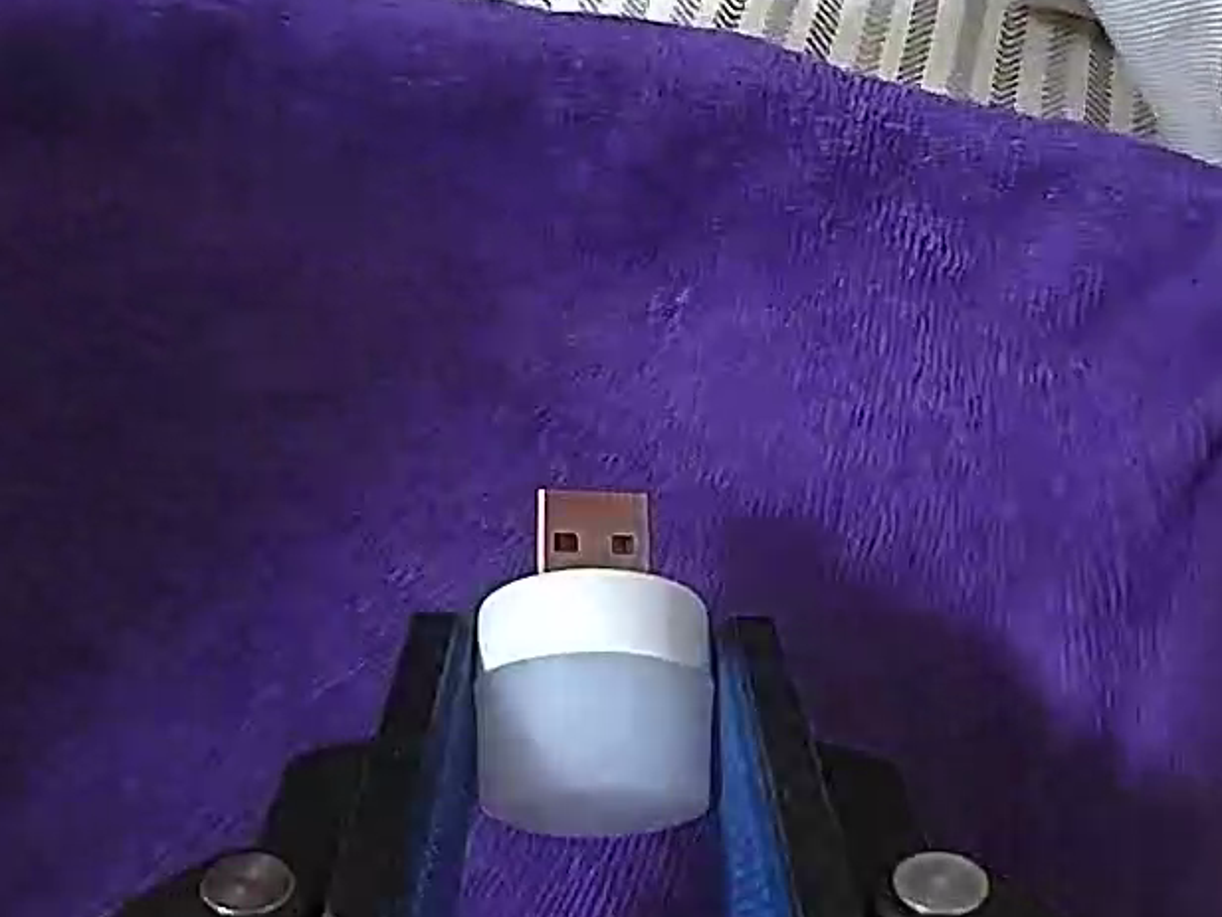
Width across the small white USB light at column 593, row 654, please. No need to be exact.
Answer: 2 centimeters.
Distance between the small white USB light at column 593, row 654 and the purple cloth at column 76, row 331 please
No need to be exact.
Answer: 10 centimeters.
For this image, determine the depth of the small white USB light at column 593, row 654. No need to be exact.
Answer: 11 centimeters.
